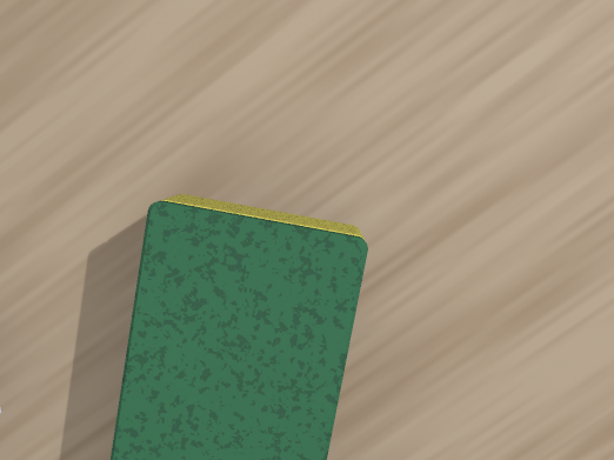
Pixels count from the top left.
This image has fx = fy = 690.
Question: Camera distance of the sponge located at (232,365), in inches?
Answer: Roughly 7.5 in.

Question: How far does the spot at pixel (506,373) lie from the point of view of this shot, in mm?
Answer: Roughly 226 mm.

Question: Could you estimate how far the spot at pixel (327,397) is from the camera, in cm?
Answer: Roughly 19.2 cm.

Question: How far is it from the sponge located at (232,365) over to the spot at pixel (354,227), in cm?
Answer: Roughly 5.6 cm.

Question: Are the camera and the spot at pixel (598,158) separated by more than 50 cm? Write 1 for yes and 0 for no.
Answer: 0

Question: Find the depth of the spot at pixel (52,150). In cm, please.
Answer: Roughly 22.0 cm.

